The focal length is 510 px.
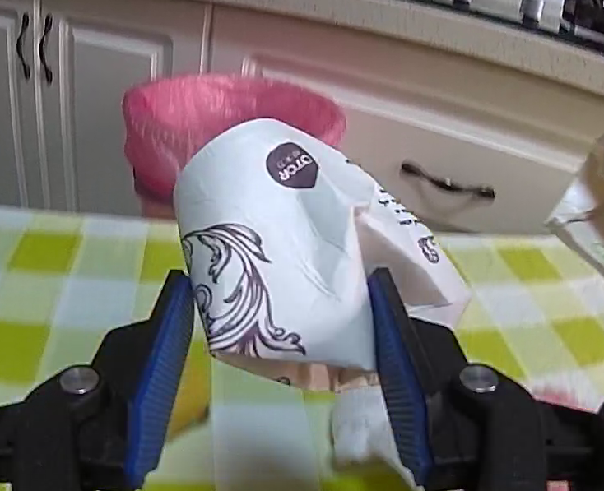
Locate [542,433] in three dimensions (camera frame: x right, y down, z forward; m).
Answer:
(0.037, 0.031, 0.070)

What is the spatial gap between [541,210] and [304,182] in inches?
22.74

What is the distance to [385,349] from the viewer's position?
0.103 metres

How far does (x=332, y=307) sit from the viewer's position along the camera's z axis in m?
0.109

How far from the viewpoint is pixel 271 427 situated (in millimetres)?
294

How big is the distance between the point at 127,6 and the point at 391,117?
442 millimetres

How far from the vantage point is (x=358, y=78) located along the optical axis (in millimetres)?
622

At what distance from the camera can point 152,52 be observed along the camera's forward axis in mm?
721

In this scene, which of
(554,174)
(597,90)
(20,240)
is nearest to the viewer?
(20,240)

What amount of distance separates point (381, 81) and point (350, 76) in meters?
0.042

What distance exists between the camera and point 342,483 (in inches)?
10.49

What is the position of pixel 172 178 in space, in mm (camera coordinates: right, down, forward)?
(-124, -63, 471)

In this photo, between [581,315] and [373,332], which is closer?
[373,332]

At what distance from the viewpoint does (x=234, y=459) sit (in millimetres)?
270

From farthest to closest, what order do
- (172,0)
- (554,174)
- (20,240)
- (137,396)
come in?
(172,0)
(554,174)
(20,240)
(137,396)

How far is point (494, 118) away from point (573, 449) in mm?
575

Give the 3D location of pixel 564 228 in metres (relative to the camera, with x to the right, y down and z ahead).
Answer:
(0.118, -0.004, 0.209)

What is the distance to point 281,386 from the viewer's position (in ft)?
1.055

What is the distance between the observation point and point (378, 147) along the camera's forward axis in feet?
2.153

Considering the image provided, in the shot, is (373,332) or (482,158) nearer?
(373,332)

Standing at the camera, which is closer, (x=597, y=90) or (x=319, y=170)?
(x=319, y=170)

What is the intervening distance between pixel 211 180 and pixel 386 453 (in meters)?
0.226

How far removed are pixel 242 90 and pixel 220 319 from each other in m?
0.582
